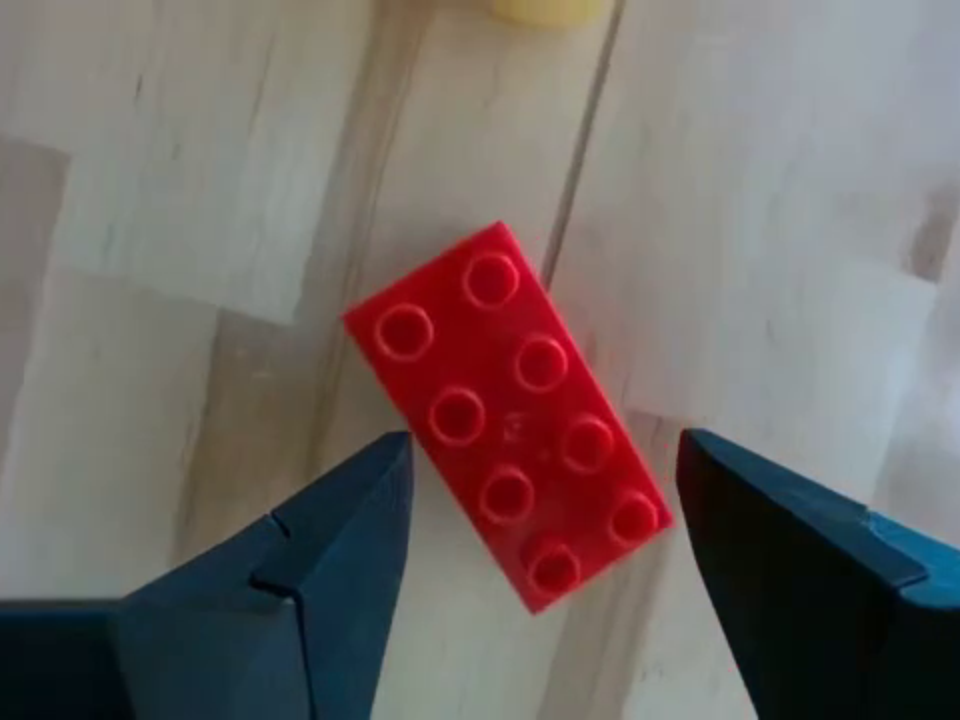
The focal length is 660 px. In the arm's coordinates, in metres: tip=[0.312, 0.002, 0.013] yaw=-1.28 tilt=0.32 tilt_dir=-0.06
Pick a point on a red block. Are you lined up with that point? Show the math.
Red block: pixel (515, 417)
Spot straight below the gripper: (561, 465)
Gap right in the picture ≈ -0.008 m
Gap up in the picture ≈ 0.009 m
Picture right, in the arm's axes = (cos(yaw), sin(yaw)) = (cos(-1.28), sin(-1.28)) = (0.287, -0.958)
Picture up, in the arm's axes = (-sin(yaw), cos(yaw)) = (0.958, 0.287)
Move = gap right · picture right + gap up · picture up = -0.008 · (0.287, -0.958) + 0.009 · (0.958, 0.287) = (0.006, 0.010) m
New position = tip + move = (0.312, 0.002) + (0.006, 0.010) = (0.318, 0.012) m
Distance to move = √(0.006² + 0.010²) = 0.012 m
Lined up (within 0.02 m)? 0.012 < 0.02, so yes
